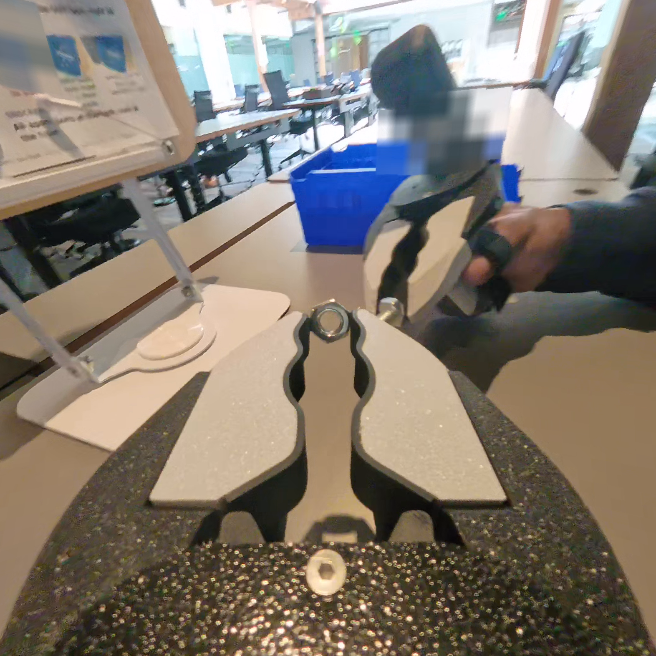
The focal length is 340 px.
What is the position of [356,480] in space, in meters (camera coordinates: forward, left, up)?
(0.073, -0.007, -0.034)

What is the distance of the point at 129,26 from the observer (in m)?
0.305

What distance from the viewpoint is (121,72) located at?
29.9 cm

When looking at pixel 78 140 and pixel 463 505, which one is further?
pixel 78 140

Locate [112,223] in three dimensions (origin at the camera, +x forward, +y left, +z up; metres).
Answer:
(1.993, 1.243, 0.594)

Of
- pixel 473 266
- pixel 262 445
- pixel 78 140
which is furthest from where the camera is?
pixel 78 140

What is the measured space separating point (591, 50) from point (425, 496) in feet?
18.906

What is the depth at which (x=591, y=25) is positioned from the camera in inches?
168.34

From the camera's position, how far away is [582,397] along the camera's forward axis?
0.774 feet

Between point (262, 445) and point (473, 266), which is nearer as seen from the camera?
point (262, 445)

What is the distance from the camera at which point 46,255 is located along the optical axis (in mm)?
1679

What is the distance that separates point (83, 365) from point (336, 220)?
0.343m

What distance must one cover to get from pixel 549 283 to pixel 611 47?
5.646 ft

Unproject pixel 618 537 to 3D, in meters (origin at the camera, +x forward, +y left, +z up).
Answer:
(0.163, -0.147, -0.106)

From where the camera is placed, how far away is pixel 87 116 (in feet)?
0.907

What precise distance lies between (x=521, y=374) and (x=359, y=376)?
211 mm

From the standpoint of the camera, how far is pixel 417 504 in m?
0.062

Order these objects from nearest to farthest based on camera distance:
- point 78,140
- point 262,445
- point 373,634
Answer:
point 373,634 < point 262,445 < point 78,140

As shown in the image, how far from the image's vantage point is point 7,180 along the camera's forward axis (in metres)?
0.232

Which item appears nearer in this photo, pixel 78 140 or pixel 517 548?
pixel 517 548

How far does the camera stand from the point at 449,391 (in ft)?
0.282

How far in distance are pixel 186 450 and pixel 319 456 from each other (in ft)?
0.529

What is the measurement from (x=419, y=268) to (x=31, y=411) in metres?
0.322
